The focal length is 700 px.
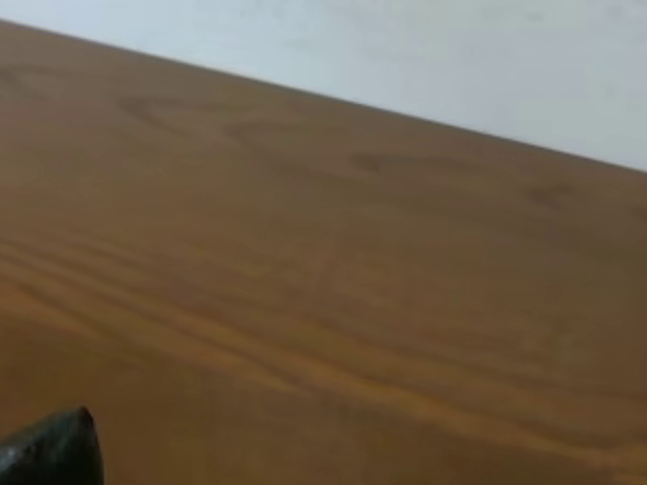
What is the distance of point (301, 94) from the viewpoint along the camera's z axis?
639mm

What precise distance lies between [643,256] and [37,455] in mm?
456

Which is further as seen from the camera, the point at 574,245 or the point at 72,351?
the point at 574,245

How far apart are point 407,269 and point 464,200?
0.344 feet

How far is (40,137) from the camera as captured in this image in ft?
1.731

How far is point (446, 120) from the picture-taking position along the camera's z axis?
2.006 feet

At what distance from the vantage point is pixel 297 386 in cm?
34.6

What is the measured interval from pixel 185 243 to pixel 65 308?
0.080 metres

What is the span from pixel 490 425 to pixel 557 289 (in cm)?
13.1

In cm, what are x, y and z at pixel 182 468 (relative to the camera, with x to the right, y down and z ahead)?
(-5.5, 9.2, 30.5)

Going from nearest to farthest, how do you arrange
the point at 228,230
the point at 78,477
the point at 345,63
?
the point at 78,477, the point at 228,230, the point at 345,63

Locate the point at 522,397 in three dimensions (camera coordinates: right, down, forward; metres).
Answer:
(0.101, 0.079, 0.348)

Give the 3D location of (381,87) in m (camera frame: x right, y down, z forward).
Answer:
(0.053, -0.137, 0.617)

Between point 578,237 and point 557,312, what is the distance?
0.311 ft

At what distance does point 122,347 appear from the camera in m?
0.360

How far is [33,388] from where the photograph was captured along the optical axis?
33.5cm

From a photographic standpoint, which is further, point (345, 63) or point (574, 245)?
point (345, 63)

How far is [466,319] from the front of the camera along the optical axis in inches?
15.60

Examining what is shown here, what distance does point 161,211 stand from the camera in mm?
464

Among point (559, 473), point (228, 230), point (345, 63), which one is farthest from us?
point (345, 63)

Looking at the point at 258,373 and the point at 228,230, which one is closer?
the point at 258,373

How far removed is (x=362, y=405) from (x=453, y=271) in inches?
5.08

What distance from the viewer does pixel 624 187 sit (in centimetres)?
54.8
